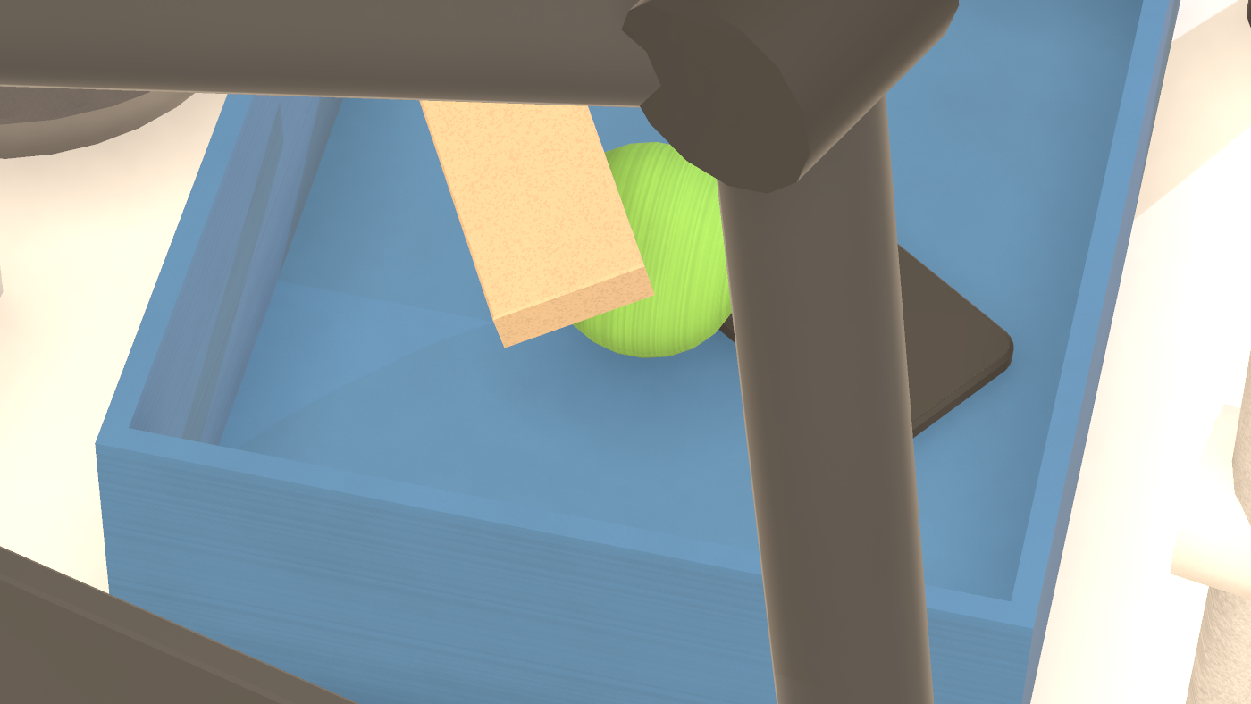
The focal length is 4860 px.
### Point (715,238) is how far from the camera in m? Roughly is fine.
1.7 m

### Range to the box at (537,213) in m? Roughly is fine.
1.6 m

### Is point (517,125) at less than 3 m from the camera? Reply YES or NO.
YES

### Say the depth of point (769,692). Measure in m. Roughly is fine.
1.6 m

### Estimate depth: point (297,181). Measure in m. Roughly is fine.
1.7 m

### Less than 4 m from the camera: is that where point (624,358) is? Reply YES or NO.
YES

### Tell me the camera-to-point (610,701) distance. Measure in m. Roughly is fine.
1.6 m

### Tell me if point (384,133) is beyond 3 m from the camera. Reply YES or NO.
NO

